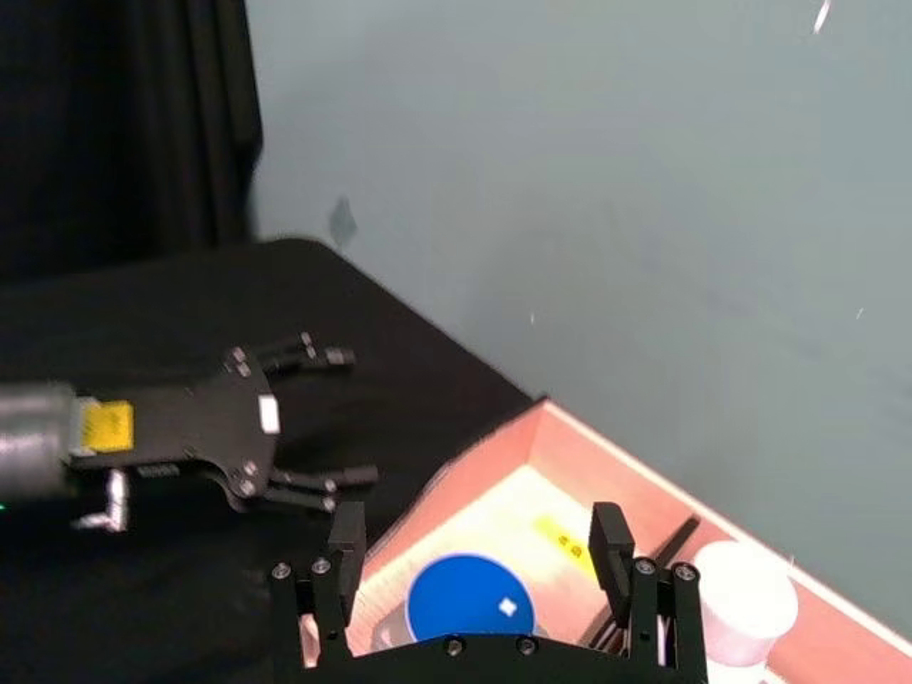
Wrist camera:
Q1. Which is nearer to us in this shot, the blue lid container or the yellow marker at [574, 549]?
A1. the blue lid container

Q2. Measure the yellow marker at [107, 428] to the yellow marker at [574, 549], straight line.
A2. 26.0 cm

